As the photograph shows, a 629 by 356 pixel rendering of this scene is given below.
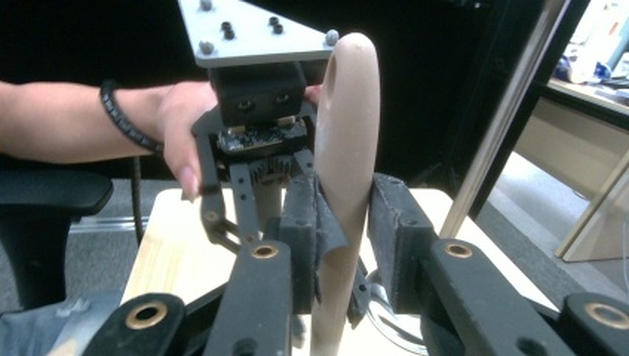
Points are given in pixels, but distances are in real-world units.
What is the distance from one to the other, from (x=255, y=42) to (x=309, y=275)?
103 mm

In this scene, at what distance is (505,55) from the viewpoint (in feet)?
4.334

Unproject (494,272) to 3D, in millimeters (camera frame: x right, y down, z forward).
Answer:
(36, 19, 64)

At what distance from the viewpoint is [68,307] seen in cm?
42.2

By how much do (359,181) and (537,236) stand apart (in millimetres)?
2084

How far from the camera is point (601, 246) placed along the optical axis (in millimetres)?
1570

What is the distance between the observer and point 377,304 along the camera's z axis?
0.432 metres

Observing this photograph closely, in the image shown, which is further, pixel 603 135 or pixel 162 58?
pixel 603 135

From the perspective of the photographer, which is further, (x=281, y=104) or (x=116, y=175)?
(x=116, y=175)

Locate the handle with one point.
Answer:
(347, 111)

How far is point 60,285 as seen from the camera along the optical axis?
1.730 ft

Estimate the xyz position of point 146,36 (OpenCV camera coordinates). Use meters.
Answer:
(-0.563, -0.476, 1.075)

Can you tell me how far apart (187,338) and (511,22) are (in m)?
1.579

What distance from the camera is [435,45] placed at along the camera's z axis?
1349 millimetres

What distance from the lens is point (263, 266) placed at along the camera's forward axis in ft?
0.213

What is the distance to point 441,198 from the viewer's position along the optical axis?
0.706m

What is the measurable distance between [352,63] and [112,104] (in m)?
0.270

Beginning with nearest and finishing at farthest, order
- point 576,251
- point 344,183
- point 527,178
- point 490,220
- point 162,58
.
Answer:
1. point 344,183
2. point 162,58
3. point 576,251
4. point 490,220
5. point 527,178
